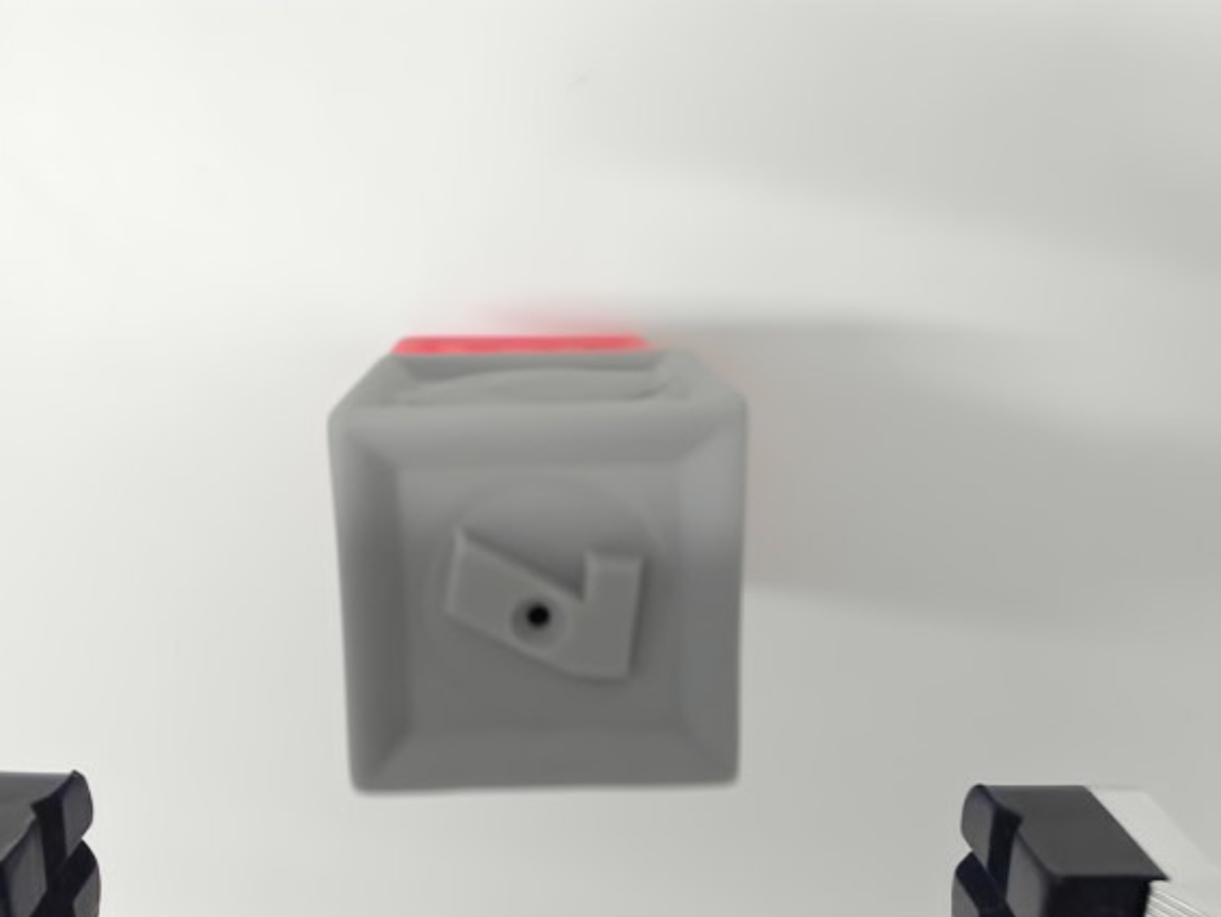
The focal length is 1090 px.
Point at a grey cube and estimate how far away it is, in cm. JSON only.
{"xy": [538, 505], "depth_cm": 14.6}
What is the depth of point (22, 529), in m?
0.254
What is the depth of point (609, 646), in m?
0.149
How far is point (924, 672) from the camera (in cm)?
26.4
